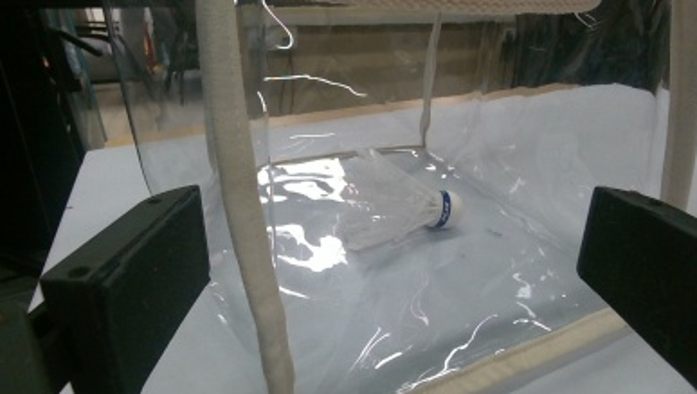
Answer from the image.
Operator: Seen from the camera, which is farther off, point (x=337, y=141) or point (x=584, y=306)?
Robot: point (x=337, y=141)
Operator: Tell me how far into the scene point (x=357, y=146) sits, measured from the camera.
Robot: about 0.398 m
Operator: Work out how far point (x=566, y=380) is from the camera's viewpoint.
Robot: about 0.168 m
Operator: How far from the camera would you say point (x=186, y=277) is?
Robot: about 0.084 m
Operator: I'm checking: point (x=38, y=207) further than 2 m from the camera?
Robot: no
Operator: Tell me how far into the scene point (x=233, y=272) sits, measured from the camera.
Robot: about 0.220 m
Operator: Report the point-to-point distance between point (x=584, y=306) and point (x=233, y=272).
Robot: about 0.194 m
